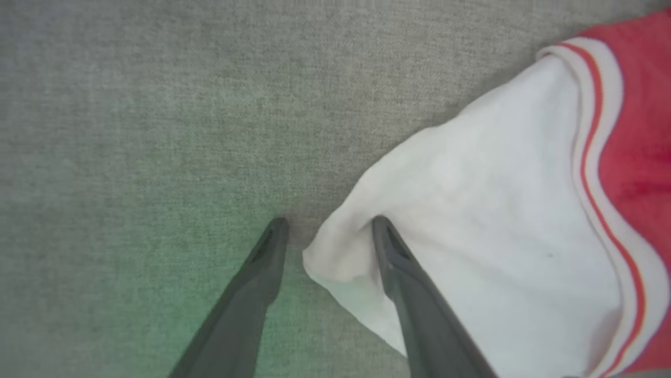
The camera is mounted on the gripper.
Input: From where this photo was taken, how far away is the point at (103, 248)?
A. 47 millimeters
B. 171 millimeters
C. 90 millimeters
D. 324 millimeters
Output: C. 90 millimeters
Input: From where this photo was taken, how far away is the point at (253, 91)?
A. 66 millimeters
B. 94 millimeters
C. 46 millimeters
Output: B. 94 millimeters
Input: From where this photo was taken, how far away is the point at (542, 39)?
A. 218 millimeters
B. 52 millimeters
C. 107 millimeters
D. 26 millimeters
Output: C. 107 millimeters
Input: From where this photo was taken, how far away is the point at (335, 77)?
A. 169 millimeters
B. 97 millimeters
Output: B. 97 millimeters
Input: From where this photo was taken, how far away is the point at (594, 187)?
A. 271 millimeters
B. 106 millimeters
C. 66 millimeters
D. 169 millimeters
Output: B. 106 millimeters
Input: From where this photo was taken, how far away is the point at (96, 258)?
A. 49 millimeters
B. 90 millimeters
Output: B. 90 millimeters
